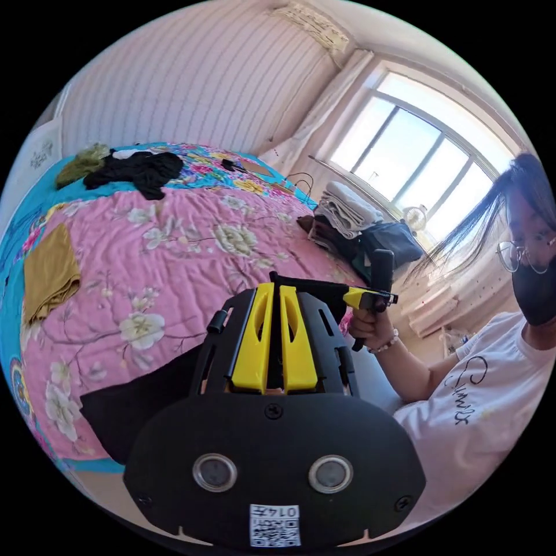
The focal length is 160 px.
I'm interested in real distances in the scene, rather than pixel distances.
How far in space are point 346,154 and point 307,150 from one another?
588 millimetres

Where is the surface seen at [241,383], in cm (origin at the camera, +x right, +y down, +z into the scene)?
(-1.6, 4.1, 6.0)

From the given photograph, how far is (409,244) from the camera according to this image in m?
0.78

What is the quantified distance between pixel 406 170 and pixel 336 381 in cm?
249.2

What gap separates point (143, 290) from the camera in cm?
35.2

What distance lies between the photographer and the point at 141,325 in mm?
302

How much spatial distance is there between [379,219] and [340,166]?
1690mm

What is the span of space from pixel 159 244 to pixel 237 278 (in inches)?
12.29

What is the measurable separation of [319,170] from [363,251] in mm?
1809

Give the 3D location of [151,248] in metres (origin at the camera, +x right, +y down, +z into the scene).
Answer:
(-0.436, -0.122, 0.446)

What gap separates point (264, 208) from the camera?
93.9 cm

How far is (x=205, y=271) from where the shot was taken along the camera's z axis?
1.655 ft

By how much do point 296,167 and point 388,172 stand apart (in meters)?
1.37

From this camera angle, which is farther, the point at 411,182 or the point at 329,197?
the point at 411,182

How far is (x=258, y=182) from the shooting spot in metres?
1.26

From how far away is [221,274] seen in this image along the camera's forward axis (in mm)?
523

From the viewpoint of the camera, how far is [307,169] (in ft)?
6.94

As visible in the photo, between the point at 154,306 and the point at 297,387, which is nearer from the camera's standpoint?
the point at 297,387

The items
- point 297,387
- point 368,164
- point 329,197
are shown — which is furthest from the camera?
point 368,164

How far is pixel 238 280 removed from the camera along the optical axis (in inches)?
21.37

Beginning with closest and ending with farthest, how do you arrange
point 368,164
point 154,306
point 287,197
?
1. point 154,306
2. point 287,197
3. point 368,164

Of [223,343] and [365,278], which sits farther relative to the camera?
[365,278]

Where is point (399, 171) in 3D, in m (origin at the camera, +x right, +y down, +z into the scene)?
(1.520, -1.419, 1.424)
